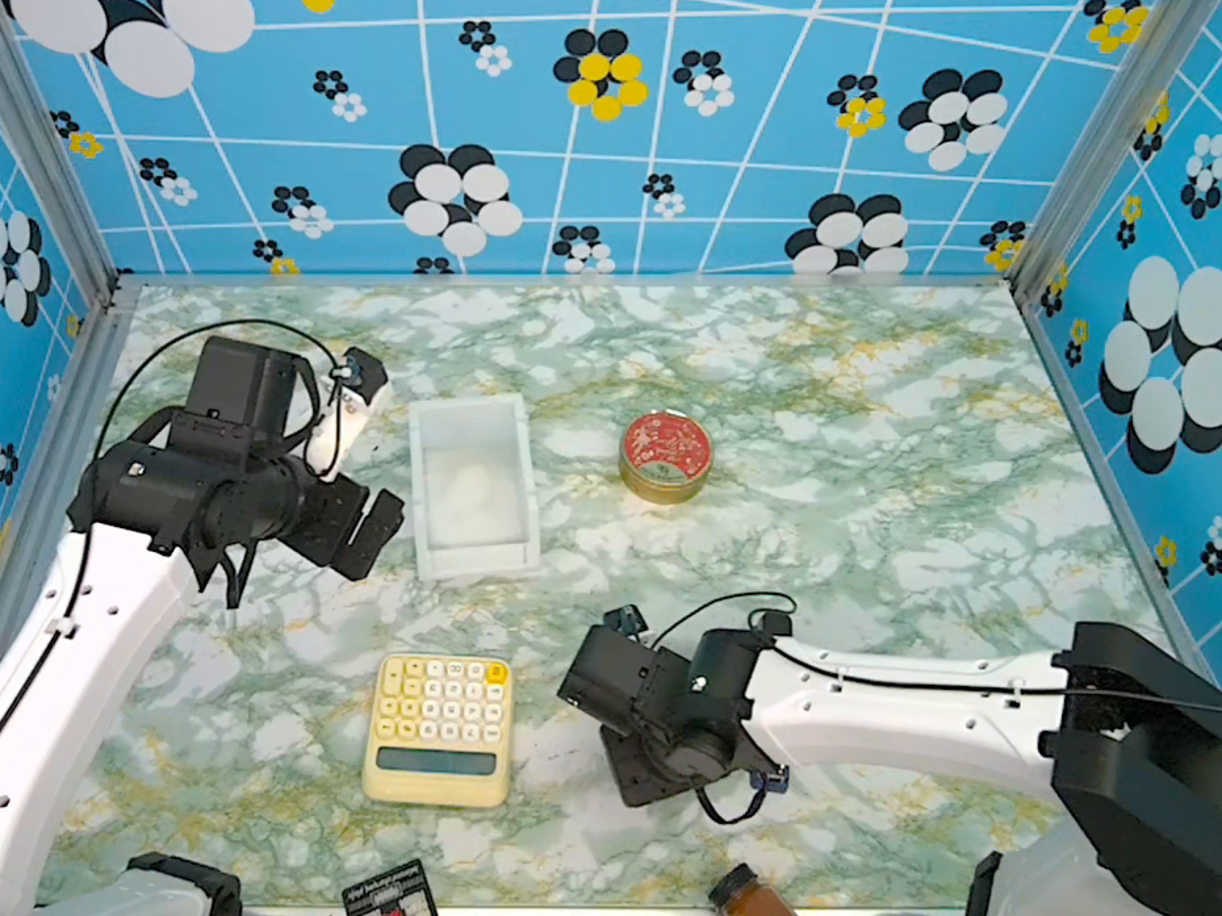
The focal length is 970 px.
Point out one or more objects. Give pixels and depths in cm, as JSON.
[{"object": "yellow calculator", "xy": [442, 723], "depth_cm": 85.3}]
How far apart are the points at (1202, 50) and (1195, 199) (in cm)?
14.5
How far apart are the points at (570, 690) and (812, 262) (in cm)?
76.1
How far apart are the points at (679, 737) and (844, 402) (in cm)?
58.7
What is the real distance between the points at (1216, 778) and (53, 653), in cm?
55.5
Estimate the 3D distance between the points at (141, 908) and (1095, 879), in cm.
54.2
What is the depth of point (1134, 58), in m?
1.003
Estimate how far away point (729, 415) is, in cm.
109.3
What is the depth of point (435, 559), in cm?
93.5
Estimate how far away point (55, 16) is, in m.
0.984
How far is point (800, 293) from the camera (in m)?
1.222
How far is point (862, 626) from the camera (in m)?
0.931
